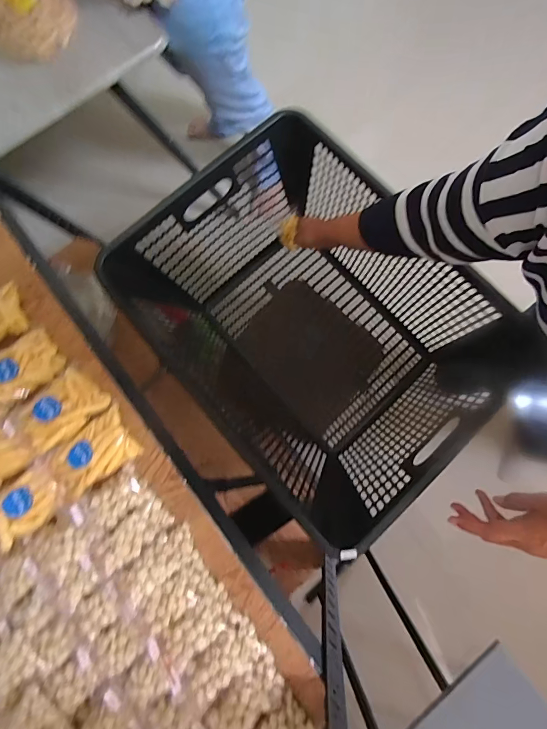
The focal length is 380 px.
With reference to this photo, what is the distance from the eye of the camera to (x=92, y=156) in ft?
4.079

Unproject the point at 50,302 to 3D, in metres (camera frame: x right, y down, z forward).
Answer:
(-0.281, -0.088, 0.512)

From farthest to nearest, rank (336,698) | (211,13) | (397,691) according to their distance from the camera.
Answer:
(397,691) > (211,13) > (336,698)

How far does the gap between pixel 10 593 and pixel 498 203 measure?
615mm

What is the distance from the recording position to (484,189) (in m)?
0.275

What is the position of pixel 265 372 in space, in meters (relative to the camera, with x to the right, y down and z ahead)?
(-0.012, 0.005, 0.853)

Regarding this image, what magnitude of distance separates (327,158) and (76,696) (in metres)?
0.736

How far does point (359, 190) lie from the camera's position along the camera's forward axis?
0.581 metres

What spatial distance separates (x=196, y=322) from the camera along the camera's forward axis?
2.767ft

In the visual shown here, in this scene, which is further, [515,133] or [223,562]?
[223,562]

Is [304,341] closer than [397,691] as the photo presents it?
Yes

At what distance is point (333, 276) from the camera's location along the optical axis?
32.75 inches

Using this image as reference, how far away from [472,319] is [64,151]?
133.4 cm

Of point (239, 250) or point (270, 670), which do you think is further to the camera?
point (239, 250)

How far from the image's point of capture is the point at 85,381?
49.4 cm

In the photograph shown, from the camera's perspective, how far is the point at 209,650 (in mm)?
452

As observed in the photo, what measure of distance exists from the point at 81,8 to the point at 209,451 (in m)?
0.848

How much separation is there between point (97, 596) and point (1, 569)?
0.364ft

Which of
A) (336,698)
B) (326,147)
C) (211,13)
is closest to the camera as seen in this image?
(336,698)

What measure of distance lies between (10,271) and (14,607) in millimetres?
383

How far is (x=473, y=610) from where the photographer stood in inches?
57.09

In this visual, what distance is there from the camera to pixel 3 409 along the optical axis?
49.8 centimetres

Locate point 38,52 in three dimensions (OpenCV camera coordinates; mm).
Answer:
(-409, -552, 626)
